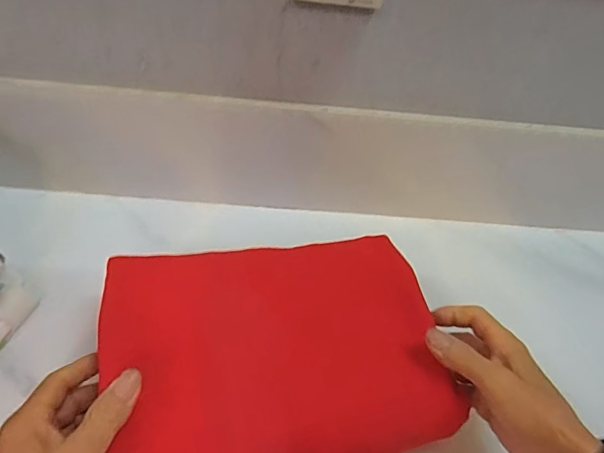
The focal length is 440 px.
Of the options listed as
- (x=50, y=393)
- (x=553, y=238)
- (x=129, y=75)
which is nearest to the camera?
(x=50, y=393)

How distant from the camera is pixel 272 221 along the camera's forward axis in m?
0.571

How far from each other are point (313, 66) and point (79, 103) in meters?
0.250

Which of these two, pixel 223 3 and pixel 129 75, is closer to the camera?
pixel 223 3

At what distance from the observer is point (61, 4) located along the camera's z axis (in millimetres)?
414

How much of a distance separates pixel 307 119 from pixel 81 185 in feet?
0.911

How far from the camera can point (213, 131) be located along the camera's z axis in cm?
49.5

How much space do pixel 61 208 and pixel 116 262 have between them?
166 millimetres

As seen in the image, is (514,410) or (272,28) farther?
(272,28)

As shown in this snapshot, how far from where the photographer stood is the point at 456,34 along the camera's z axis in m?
0.432

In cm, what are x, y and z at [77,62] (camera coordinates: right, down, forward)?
(-22.6, -16.5, 44.7)

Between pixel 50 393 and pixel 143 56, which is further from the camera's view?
pixel 143 56

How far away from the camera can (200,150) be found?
508mm

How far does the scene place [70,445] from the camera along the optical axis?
0.255 metres

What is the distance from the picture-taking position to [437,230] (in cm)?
56.8

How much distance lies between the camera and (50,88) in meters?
0.463

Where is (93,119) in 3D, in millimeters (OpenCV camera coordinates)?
(-226, -116, 483)

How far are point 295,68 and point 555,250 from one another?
1.273 ft

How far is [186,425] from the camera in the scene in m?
0.291

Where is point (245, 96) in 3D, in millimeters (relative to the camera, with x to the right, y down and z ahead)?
(-60, -138, 474)

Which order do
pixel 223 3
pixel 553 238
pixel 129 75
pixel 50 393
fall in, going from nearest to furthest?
pixel 50 393 < pixel 223 3 < pixel 129 75 < pixel 553 238

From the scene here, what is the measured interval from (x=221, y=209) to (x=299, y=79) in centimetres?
19.3

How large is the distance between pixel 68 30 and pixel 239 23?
0.165m
